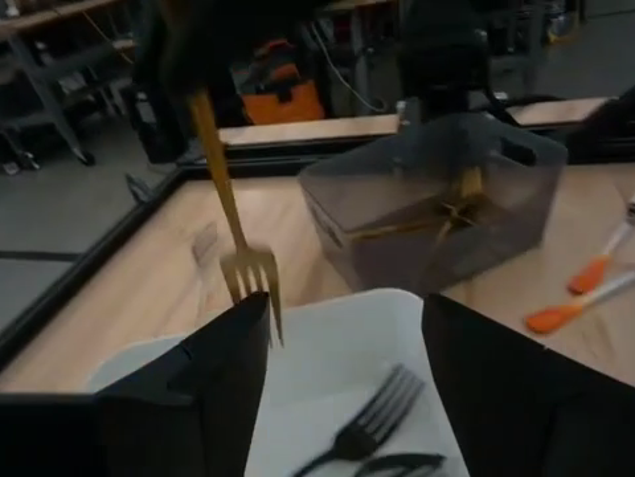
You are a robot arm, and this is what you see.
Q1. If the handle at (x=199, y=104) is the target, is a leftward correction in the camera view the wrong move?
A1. No.

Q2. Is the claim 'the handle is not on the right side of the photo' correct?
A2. Yes.

